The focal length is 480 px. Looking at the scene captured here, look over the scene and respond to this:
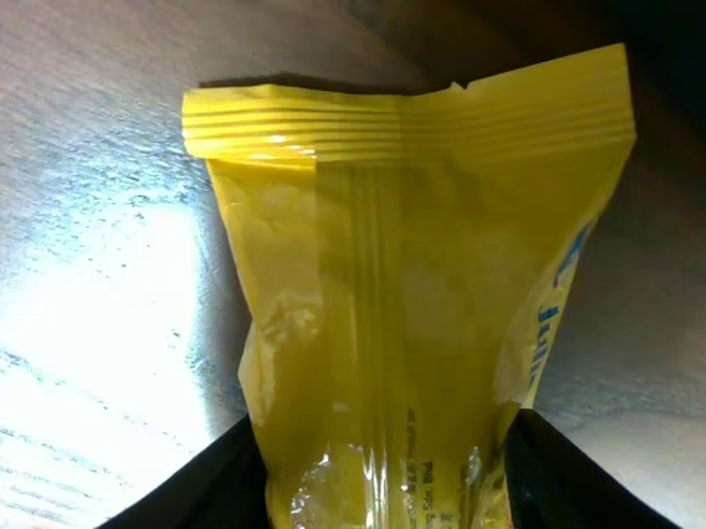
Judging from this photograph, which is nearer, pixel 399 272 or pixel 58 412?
pixel 399 272

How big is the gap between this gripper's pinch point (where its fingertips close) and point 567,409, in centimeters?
4.1

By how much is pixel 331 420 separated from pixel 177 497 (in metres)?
0.023

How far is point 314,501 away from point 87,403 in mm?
47

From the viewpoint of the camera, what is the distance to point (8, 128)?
75 millimetres

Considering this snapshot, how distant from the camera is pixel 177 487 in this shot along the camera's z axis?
6.4 cm

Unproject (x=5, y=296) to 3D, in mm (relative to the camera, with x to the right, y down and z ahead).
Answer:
(-58, 5, 84)

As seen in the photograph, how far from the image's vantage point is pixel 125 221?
0.265 ft

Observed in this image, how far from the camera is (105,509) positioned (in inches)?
3.90

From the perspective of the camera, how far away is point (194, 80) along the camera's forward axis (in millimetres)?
75

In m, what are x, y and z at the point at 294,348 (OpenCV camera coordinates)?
(-0.009, 0.013, 0.073)

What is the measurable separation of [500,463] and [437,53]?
6.9 cm

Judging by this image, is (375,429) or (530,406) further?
(530,406)

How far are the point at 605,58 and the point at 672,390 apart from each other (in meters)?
0.074

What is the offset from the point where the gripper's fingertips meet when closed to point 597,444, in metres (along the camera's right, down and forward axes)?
(0.050, 0.007, 0.009)

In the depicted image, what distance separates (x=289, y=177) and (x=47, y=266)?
0.143 feet

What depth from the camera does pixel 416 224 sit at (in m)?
0.071

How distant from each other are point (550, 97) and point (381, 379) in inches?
2.01

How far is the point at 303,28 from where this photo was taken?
0.073 m

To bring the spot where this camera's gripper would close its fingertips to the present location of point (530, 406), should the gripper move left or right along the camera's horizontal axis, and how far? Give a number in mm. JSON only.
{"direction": "right", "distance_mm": 30}

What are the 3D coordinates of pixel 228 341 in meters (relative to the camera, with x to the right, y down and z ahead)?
(-0.022, 0.014, 0.089)

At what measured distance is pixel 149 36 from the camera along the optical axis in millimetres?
72

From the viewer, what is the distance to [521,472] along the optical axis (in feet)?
0.256

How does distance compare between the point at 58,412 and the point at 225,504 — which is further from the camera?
the point at 58,412
